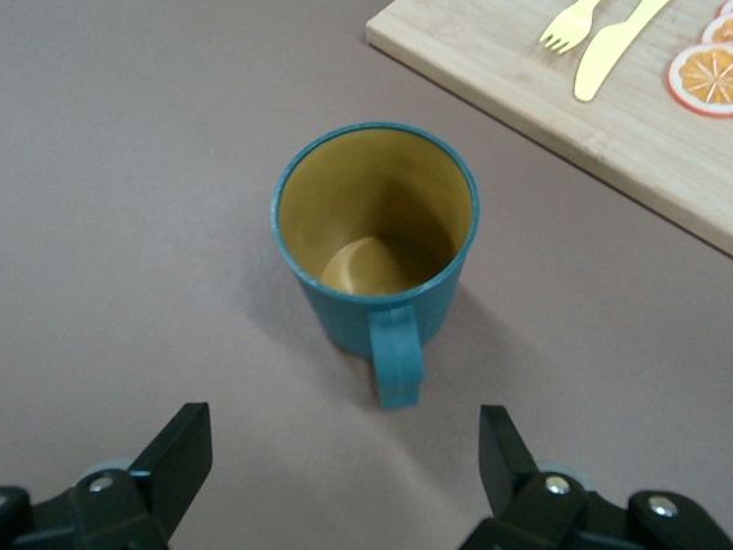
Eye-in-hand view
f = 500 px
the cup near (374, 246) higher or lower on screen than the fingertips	higher
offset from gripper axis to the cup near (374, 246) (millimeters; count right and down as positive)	(10, -53)
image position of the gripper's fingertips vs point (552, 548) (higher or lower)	higher
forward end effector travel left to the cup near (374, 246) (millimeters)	133
